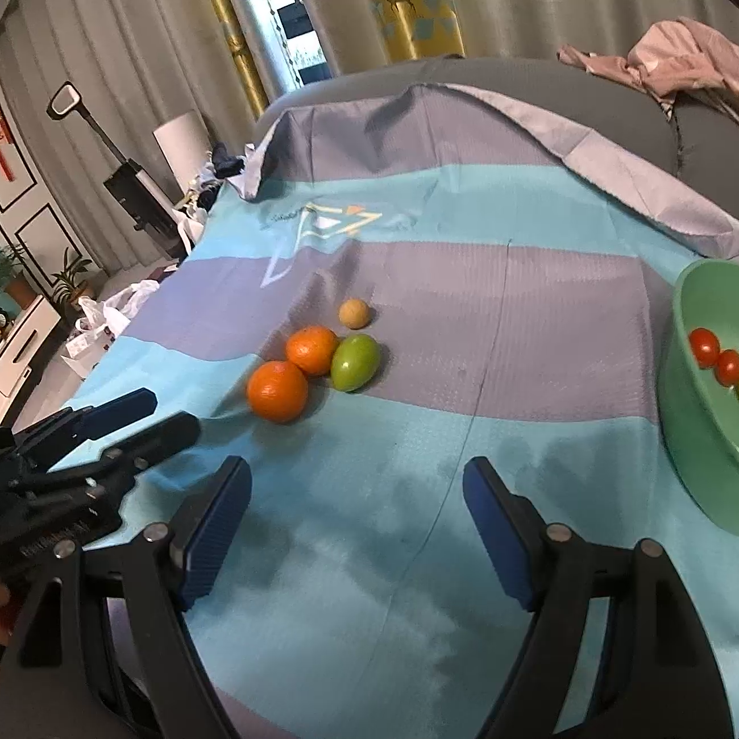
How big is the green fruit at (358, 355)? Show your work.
True size ≈ 4.5 cm
Edge pixels: (341, 390), (368, 336)
Size in pixels = √((368 − 341)² + (390 − 336)²) = 60 px
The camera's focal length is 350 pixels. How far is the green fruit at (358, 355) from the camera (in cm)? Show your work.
Depth = focal length × true size ÷ size in pixels = 350 × 4.5 ÷ 60 = 26.2 cm
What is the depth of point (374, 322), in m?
0.303
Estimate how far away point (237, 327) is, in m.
0.351
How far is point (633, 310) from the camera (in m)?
0.200
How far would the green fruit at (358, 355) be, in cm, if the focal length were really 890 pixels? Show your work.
Depth = focal length × true size ÷ size in pixels = 890 × 4.5 ÷ 60 = 66.8 cm
